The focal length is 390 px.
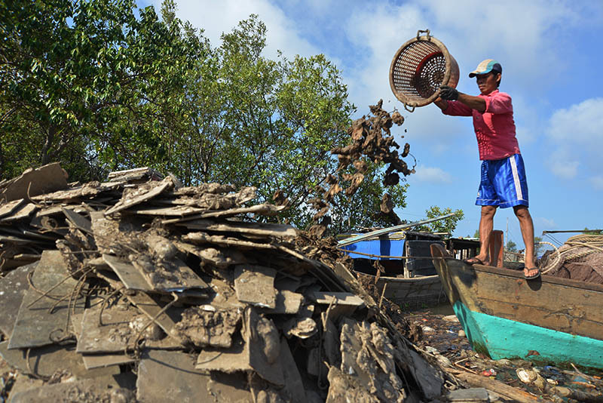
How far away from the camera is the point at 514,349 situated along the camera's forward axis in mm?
5301

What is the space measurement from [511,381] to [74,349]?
4.59 m

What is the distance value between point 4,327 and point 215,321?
175 cm

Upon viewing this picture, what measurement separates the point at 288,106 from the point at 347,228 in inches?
208

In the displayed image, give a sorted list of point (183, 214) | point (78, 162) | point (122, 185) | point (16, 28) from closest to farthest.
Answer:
1. point (183, 214)
2. point (122, 185)
3. point (16, 28)
4. point (78, 162)

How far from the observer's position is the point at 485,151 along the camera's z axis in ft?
16.4

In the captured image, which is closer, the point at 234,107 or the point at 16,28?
the point at 16,28

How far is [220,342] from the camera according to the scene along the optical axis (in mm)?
2680

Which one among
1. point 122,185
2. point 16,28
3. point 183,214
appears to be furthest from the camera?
point 16,28

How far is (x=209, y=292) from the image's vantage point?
3098mm

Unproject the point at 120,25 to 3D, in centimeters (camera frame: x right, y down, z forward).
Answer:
(-473, -462, 1035)

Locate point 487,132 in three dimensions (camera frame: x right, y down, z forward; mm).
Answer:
(2319, -861, 4926)

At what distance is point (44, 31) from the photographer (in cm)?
936

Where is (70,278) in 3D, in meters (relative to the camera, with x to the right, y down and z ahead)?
(-2.03, 0.67, 3.47)

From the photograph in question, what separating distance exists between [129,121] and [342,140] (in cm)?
732

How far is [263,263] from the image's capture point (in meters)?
3.51

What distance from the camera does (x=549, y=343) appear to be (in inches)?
203

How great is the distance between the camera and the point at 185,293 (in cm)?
291

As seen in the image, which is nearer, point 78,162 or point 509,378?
point 509,378

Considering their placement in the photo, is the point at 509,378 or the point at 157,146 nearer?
the point at 509,378

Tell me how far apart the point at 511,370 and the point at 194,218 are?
4.39 m

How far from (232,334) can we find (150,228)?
1.39 metres

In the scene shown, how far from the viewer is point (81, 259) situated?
3576 millimetres
